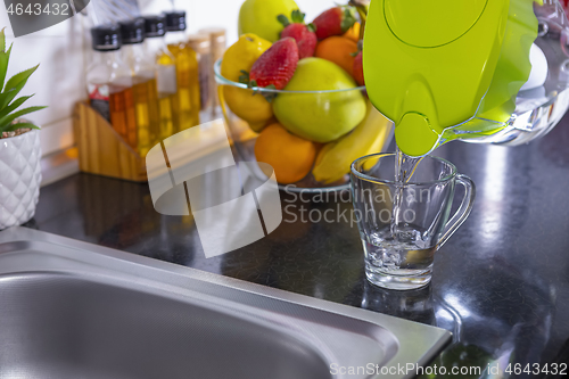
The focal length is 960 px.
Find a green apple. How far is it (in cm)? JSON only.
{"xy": [322, 105], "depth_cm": 100.8}
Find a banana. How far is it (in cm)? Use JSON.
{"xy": [352, 147], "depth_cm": 104.3}
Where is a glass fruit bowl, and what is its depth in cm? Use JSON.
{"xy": [302, 131], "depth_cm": 102.8}
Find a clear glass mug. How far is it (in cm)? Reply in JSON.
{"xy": [413, 216], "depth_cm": 87.7}
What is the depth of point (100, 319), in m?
0.892
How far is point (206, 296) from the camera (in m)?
0.863
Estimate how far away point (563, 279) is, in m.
0.898
